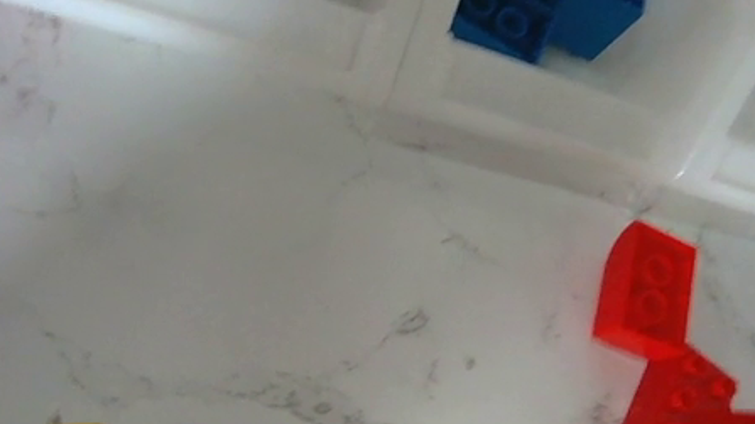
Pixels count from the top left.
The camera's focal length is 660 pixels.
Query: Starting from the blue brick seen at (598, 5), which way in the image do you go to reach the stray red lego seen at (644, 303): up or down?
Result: down
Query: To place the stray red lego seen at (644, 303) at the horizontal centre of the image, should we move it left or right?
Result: left
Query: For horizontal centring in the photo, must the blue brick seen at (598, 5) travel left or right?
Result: left
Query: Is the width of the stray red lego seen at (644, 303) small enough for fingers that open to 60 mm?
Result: yes
